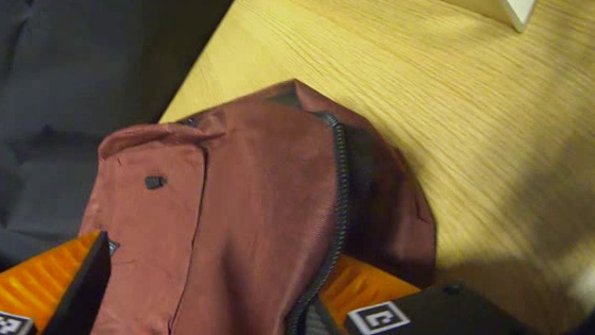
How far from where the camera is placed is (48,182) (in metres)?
0.595

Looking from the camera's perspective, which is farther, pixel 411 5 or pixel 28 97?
pixel 28 97

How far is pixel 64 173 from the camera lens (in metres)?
0.612

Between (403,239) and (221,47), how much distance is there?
0.446 metres

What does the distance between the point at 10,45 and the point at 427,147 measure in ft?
2.007

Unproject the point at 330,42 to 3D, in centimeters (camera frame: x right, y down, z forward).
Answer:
(3.9, -13.5, 31.5)

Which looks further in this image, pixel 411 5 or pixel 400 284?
pixel 411 5

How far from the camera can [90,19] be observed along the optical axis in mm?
411

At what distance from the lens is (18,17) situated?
13.58 inches

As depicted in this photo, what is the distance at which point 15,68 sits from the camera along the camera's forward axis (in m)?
0.414

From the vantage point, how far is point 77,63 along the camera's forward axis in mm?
457

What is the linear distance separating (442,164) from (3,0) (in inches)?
23.97

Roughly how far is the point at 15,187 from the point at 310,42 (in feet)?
2.283

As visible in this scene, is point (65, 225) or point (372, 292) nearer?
point (372, 292)

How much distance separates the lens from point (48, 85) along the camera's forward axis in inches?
18.37

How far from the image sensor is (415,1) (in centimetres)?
24.7

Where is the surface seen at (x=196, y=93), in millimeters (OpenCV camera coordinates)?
(-170, -142, 540)

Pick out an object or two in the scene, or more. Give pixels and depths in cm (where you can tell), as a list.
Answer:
- pale wood worktop [453, 131]: 20.9 cm
- schoolbag [240, 258]
